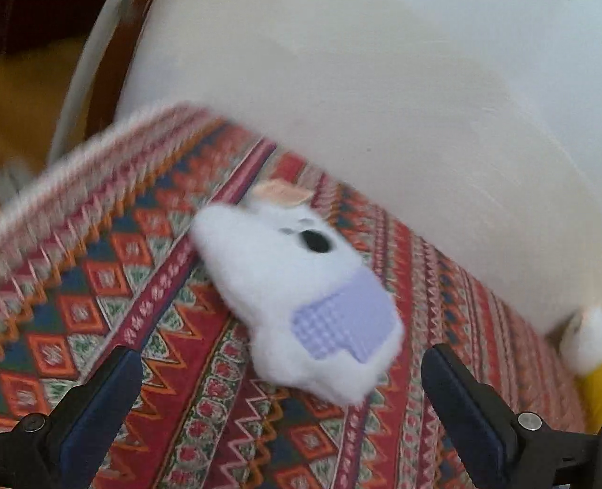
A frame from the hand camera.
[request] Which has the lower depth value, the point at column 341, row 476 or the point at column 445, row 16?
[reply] the point at column 341, row 476
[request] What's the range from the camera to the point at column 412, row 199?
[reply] 543 mm
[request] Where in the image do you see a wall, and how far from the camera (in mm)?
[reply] column 378, row 68, 413 mm
